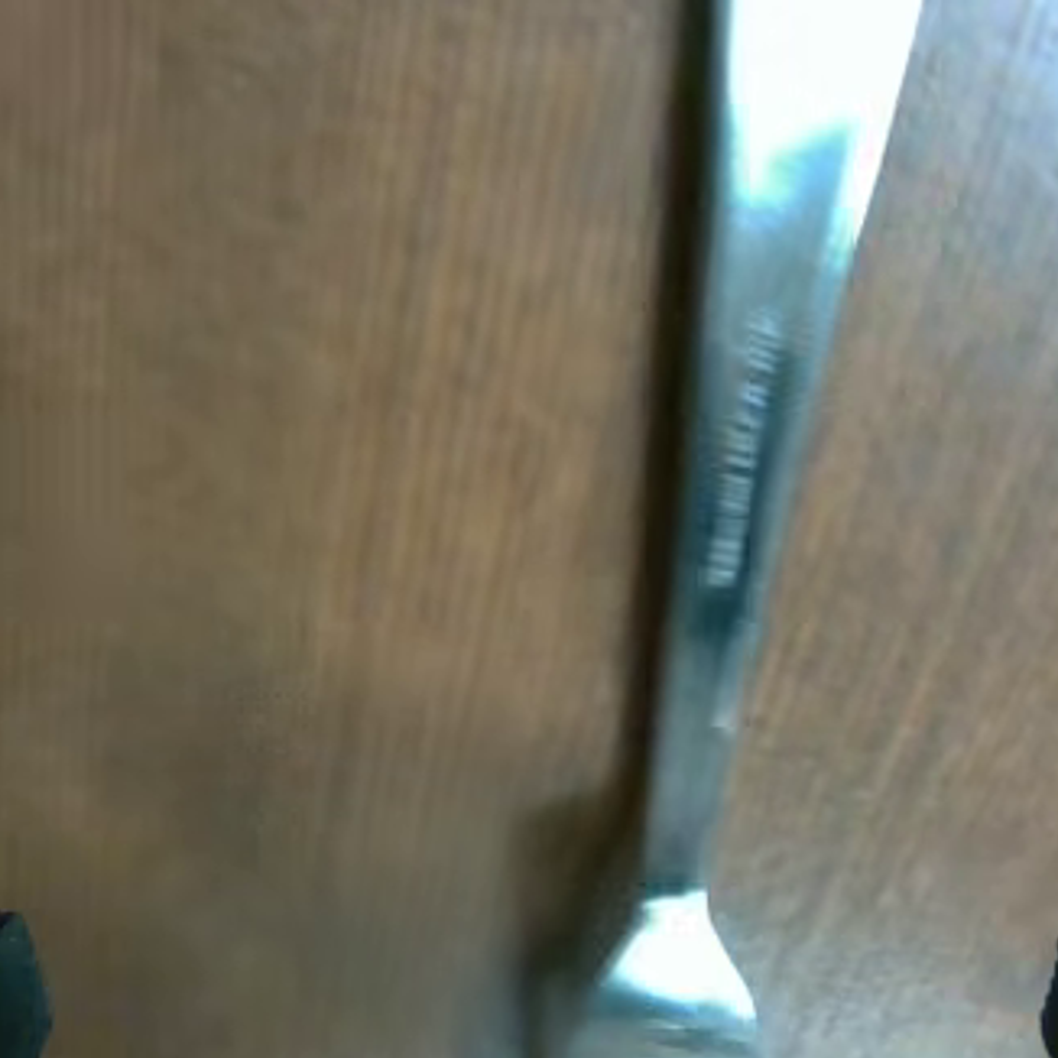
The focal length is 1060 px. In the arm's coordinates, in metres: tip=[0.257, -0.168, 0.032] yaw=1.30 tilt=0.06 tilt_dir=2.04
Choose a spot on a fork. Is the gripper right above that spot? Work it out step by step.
Fork: pixel (731, 488)
Going straight down, the gripper lands at: (518, 728)
Offset right in the image ≈ 0.024 m
Offset up in the image ≈ 0.033 m
Image right, in the arm's axes = (cos(yaw), sin(yaw)) = (cos(1.30), sin(1.30)) = (0.267, 0.964)
Image up, in the arm's axes = (-sin(yaw), cos(yaw)) = (-0.964, 0.267)
Move = offset right × image right + offset up × image up = 0.024 × (0.267, 0.964) + 0.033 × (-0.964, 0.267) = (-0.025, 0.032) m
Target = tip + move = (0.257, -0.168) + (-0.025, 0.032) = (0.232, -0.136) m
Length of the move = √((-0.025)² + 0.032²) = 0.041 m
Lined up (within 0.02 m)? 0.041 ≥ 0.02, so no
